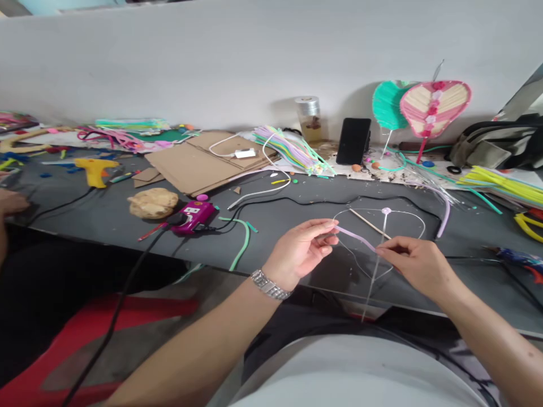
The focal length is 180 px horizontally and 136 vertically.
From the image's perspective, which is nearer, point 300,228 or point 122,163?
point 300,228

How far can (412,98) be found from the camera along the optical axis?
37.1 cm

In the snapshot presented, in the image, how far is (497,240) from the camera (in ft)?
0.834

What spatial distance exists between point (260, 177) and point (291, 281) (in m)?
0.404

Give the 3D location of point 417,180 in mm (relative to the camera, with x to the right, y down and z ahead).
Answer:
(378, -82, 400)

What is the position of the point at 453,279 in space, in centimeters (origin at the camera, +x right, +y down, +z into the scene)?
(20.5, 11.7, 16.3)

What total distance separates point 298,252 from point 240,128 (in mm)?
716

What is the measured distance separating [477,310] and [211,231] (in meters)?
0.466

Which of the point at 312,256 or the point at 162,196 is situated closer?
the point at 312,256

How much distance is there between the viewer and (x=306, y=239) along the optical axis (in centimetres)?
26.3

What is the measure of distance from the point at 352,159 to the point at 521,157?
16.70 inches

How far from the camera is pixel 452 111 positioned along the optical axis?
346mm

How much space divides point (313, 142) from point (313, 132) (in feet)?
0.223

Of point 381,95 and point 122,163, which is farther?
point 122,163

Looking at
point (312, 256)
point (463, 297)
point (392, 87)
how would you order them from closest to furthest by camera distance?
1. point (463, 297)
2. point (312, 256)
3. point (392, 87)

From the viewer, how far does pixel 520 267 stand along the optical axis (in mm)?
210

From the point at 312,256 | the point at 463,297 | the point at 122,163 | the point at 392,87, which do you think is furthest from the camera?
the point at 122,163

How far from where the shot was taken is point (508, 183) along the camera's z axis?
280mm

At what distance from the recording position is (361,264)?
31.0 centimetres

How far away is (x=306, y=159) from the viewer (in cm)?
49.1

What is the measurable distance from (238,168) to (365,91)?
1.562 ft

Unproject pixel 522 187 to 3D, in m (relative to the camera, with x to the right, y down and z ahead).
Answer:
(0.537, -0.045, 0.265)

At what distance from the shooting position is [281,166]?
1.873 feet
